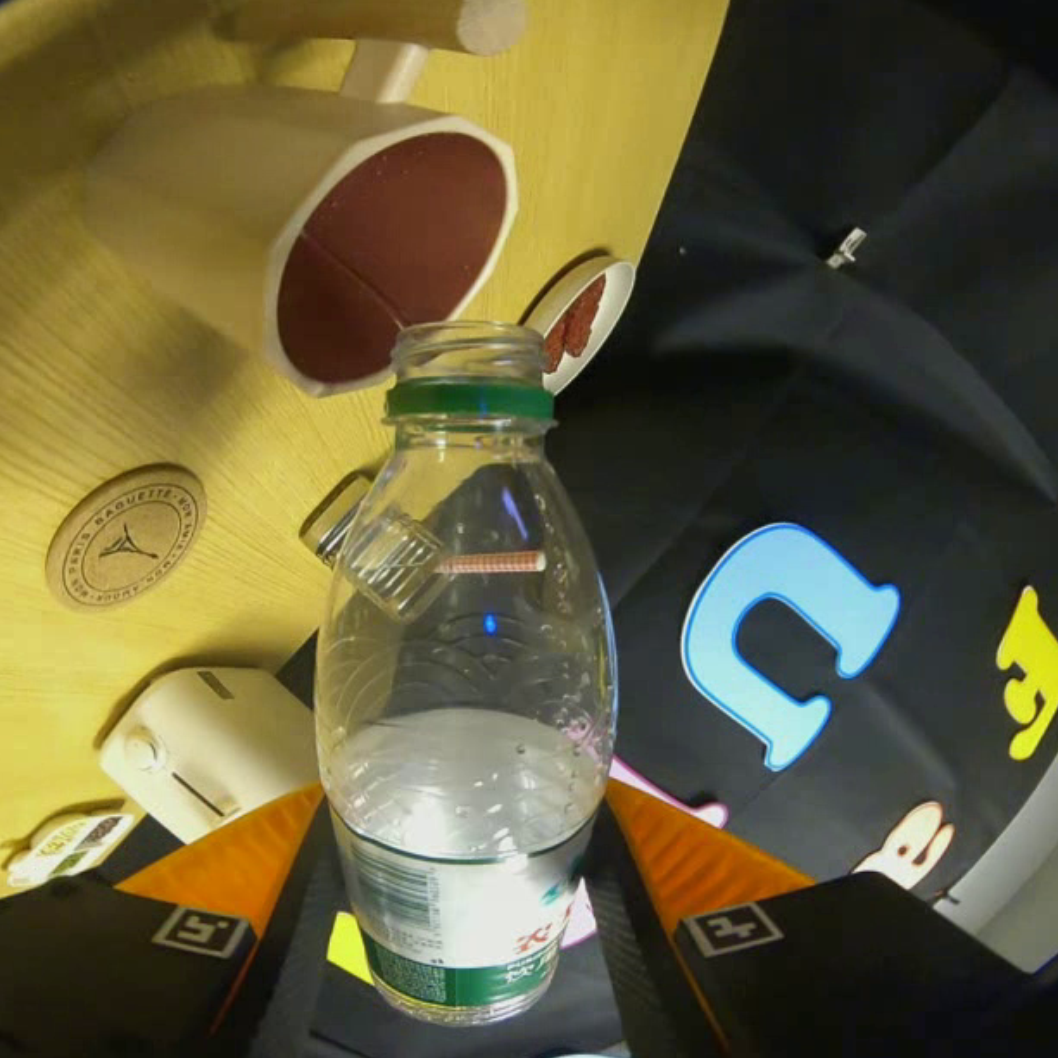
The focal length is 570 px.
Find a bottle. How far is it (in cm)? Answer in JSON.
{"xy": [466, 646], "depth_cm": 9.2}
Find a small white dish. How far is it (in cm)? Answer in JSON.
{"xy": [598, 266], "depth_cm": 47.6}
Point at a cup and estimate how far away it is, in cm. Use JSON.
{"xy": [306, 211], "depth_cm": 6.5}
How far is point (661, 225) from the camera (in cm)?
76.1
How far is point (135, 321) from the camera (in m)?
0.16
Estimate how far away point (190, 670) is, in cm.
33.8
